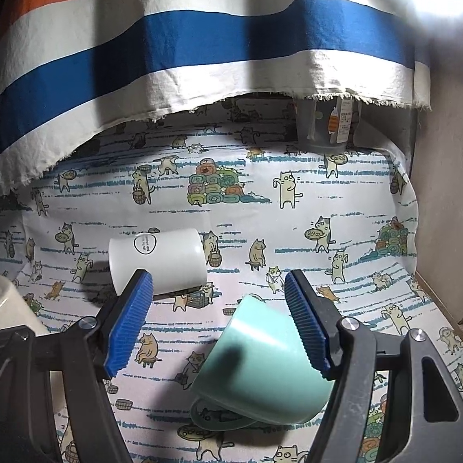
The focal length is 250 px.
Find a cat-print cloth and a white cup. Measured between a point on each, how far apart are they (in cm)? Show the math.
Cat-print cloth: pixel (224, 171), depth ~ 32.2 cm
White cup: pixel (173, 256), depth ~ 27.5 cm
Gap across the image ~ 11.7 cm
Depth gap = 32.2 - 27.5 = 4.7 cm
Straight-line distance = sqrt(gap across the image**2 + depth gap**2) = sqrt(11.7**2 + 4.7**2) = 12.6 cm
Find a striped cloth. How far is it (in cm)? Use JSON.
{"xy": [202, 27], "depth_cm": 21.7}
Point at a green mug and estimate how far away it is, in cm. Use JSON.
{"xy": [256, 375], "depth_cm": 12.7}
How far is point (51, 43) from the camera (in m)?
0.183
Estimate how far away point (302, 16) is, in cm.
19.8
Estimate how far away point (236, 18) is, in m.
0.245
